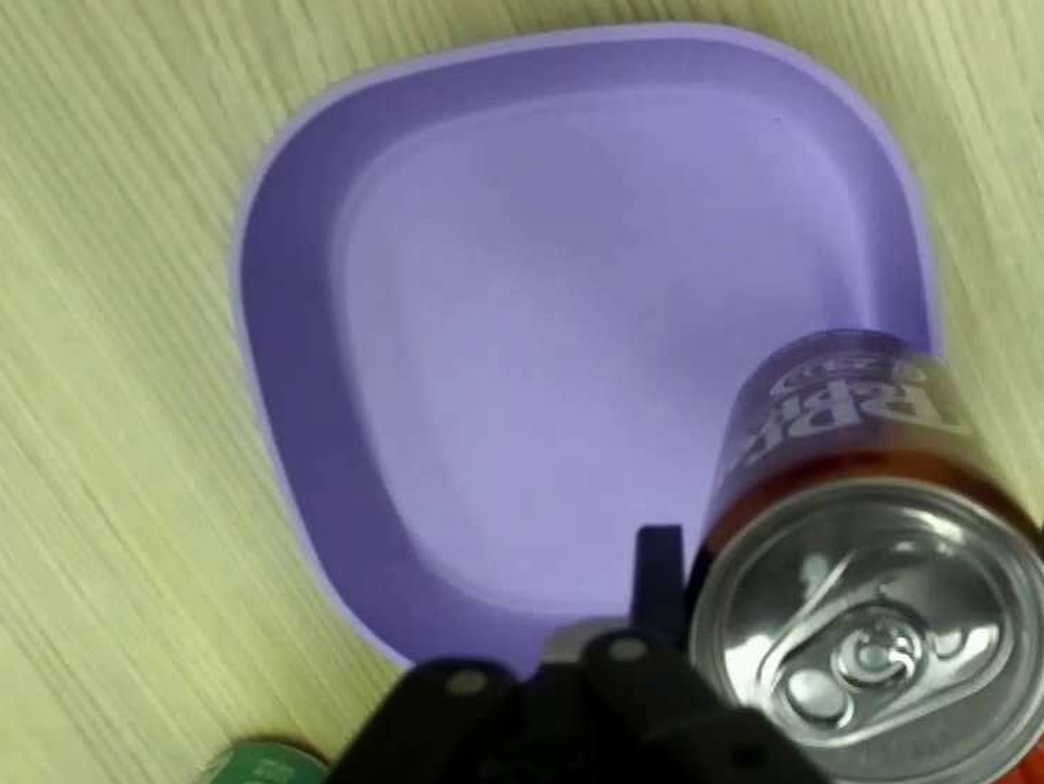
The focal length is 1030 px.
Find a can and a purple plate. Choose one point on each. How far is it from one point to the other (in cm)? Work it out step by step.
Can: at (877, 631), depth ≈ 14.7 cm
Purple plate: at (564, 215), depth ≈ 28.3 cm
Gap across the image ≈ 11.1 cm
Depth gap = 28.3 - 14.7 = 13.6 cm
Total distance = √(gap across the image² + depth gap²) = √(11.1² + 13.6²) = 17.6 cm
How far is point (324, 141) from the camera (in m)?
0.265
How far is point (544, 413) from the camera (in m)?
0.306
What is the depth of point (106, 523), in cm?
33.8
